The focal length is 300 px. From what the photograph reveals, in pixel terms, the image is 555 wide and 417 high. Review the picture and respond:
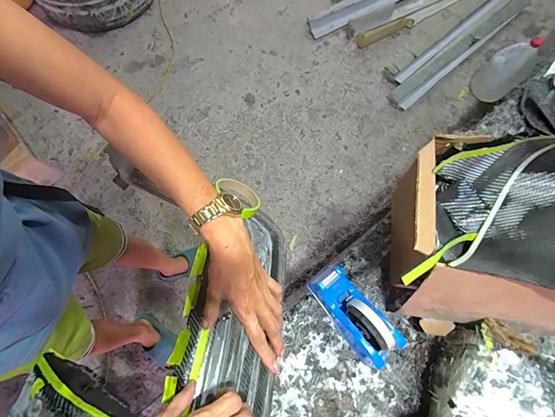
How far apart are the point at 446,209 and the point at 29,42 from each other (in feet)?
1.676

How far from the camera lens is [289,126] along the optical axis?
1494 mm

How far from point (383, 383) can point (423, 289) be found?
212mm

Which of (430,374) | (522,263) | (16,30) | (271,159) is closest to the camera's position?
(16,30)

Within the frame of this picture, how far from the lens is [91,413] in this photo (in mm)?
353

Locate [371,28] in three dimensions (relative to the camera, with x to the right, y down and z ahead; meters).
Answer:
(0.527, -1.010, 1.687)

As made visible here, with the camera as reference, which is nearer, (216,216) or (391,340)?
(216,216)

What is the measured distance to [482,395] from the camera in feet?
1.329

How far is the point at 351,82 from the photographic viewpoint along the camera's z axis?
1.552m

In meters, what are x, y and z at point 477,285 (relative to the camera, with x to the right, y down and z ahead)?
(0.239, 0.092, 0.357)

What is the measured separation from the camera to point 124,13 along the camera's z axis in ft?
5.376

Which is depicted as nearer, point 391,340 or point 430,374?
point 391,340

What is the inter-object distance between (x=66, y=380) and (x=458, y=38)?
6.639 ft

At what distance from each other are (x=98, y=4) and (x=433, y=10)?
1830 mm

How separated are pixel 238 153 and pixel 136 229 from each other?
0.576 metres

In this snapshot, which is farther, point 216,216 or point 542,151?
point 542,151

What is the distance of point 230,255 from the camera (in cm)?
35.6

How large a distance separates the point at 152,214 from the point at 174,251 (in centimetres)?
20.2

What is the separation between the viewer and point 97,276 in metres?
1.274

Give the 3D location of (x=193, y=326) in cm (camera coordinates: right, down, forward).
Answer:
(-11.3, 15.8, 40.4)

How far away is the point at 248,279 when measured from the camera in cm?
36.7

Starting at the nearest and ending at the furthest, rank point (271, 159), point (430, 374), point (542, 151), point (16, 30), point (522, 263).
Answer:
point (16, 30), point (522, 263), point (542, 151), point (430, 374), point (271, 159)

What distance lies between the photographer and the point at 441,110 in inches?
58.64
